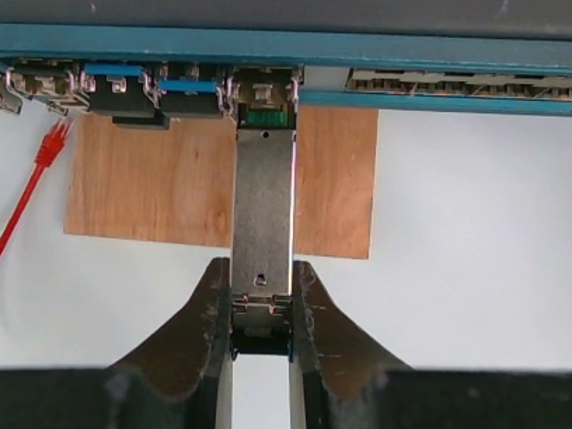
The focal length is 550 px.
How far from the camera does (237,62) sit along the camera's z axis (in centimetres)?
10.1

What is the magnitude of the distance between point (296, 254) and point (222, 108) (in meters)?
0.295

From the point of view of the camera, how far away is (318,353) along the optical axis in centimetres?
8.4

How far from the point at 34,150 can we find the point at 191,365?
370mm

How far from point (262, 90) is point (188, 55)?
0.053ft

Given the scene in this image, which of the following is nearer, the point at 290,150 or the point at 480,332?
the point at 290,150

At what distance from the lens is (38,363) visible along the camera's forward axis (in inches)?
15.29

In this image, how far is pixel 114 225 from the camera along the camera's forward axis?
385mm

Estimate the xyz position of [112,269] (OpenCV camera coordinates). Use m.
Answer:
(-0.126, 0.040, 0.394)

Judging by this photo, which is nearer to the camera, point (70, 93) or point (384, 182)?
point (70, 93)

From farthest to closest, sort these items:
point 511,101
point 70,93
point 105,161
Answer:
point 105,161
point 511,101
point 70,93

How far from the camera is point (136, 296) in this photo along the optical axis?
15.49 inches

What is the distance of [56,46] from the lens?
9.8 cm

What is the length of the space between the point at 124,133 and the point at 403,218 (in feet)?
0.695

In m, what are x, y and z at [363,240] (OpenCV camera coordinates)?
(0.056, 0.019, 0.398)

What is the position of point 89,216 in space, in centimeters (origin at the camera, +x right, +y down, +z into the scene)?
(-14.0, 0.1, 38.4)

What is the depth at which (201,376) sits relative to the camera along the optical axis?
7.3cm

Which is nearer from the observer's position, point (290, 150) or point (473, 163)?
point (290, 150)

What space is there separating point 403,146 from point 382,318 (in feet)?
0.420

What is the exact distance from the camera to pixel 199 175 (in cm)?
39.1

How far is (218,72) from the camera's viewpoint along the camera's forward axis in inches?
4.12

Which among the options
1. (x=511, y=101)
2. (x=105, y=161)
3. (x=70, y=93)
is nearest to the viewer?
(x=70, y=93)
